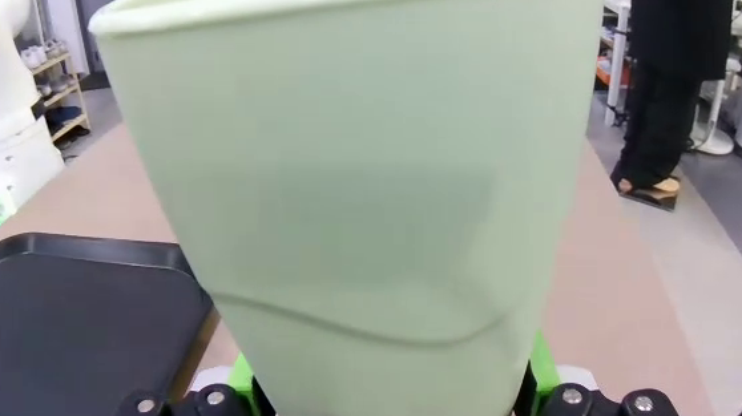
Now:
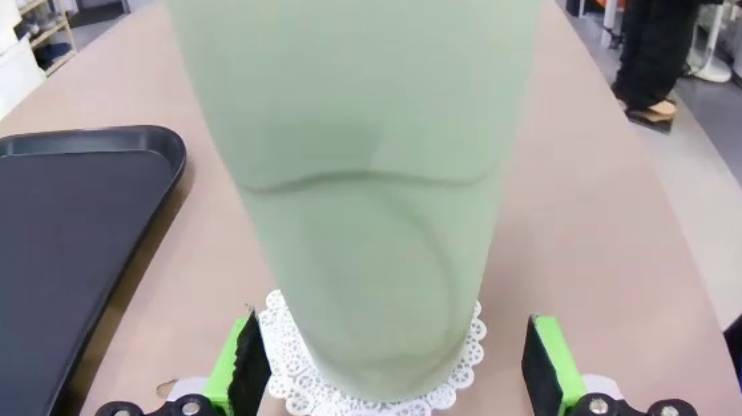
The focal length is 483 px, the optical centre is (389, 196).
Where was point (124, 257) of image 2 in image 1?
[159, 387]
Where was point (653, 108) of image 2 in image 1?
[658, 186]
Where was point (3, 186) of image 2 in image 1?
[26, 288]
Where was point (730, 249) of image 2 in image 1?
[735, 324]
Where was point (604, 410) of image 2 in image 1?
on the gripper
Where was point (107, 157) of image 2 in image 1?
[132, 271]
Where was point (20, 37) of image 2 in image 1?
[37, 117]
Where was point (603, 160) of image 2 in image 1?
[615, 289]
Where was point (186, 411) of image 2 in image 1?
on the gripper
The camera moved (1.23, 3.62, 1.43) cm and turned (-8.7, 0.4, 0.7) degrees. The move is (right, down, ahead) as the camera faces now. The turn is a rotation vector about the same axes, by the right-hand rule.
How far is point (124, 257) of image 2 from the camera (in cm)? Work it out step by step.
In image 1: (159, 387)
Lens distortion: too large to triangulate
Depth: about 21.6 cm
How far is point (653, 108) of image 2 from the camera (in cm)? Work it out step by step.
In image 1: (658, 186)
Lens distortion: too large to triangulate
Depth: about 189.0 cm
